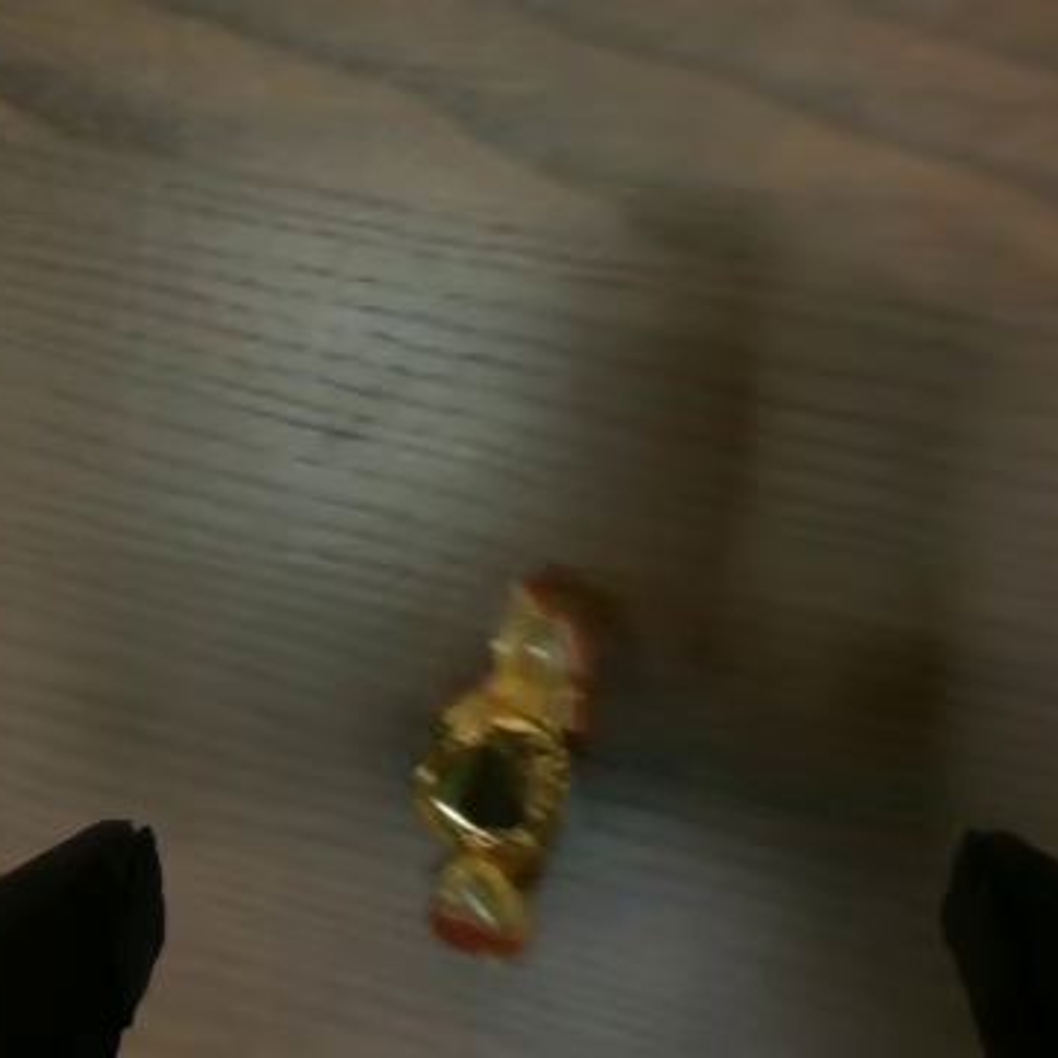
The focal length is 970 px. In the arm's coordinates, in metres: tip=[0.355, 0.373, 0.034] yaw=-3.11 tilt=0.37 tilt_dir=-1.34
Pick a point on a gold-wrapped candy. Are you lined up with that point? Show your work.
Gold-wrapped candy: pixel (506, 756)
Spot straight below the gripper: (589, 724)
Error right in the image ≈ -0.010 m
Error up in the image ≈ -0.003 m
Image right, in the arm's axes = (cos(yaw), sin(yaw)) = (cos(-3.11), sin(-3.11)) = (-1.000, -0.032)
Image up, in the arm's axes = (-sin(yaw), cos(yaw)) = (0.032, -1.000)
Move = error right × image right + error up × image up = -0.010 × (-1.000, -0.032) + (-0.003) × (0.032, -1.000) = (0.010, 0.003) m
New position = tip + move = (0.355, 0.373) + (0.010, 0.003) = (0.365, 0.376) m
Distance to move = √(0.010² + 0.003²) = 0.010 m
Lined up (within 0.02 m)? 0.010 < 0.02, so yes
